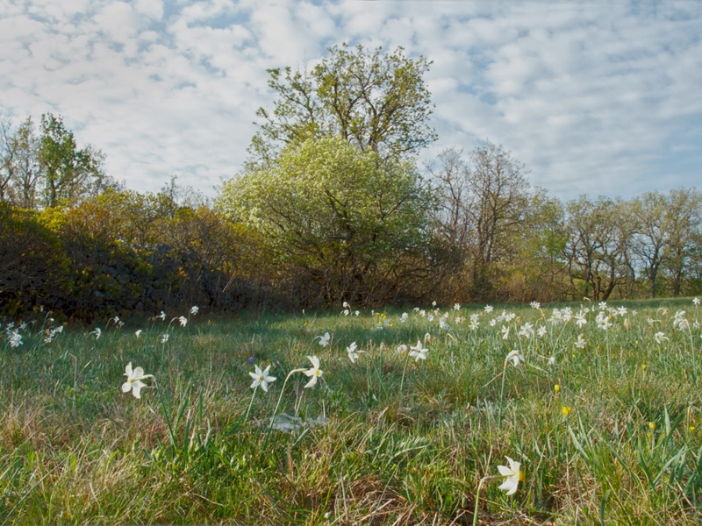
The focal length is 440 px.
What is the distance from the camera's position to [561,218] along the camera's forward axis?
33310mm

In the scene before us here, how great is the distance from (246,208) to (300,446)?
42.3 feet

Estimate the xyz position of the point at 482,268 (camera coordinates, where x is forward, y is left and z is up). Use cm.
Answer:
(1821, -542, -23)

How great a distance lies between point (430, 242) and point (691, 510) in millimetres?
13236

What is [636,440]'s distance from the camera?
1906 millimetres

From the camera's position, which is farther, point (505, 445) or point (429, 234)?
point (429, 234)

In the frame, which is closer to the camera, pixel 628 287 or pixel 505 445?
pixel 505 445

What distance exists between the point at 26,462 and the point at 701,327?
18.0 feet

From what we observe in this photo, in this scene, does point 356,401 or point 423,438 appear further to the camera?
point 356,401

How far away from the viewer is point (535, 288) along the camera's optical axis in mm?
22897

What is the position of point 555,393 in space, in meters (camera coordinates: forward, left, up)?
(2.54, -1.18, -0.75)

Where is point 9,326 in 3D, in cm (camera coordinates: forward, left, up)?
(525, 409, -76)

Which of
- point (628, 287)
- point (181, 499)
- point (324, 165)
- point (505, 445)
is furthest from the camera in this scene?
point (628, 287)

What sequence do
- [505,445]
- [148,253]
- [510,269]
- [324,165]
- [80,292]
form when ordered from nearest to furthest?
[505,445], [80,292], [148,253], [324,165], [510,269]

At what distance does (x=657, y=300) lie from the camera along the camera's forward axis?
1692cm

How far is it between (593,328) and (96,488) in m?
4.59

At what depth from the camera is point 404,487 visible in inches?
65.1

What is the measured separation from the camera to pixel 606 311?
6151 mm

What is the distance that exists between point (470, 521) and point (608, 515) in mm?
444

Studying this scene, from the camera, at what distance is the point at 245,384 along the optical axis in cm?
313

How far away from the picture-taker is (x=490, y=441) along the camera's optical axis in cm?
185

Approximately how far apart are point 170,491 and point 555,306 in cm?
1236

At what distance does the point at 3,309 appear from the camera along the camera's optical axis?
256 inches
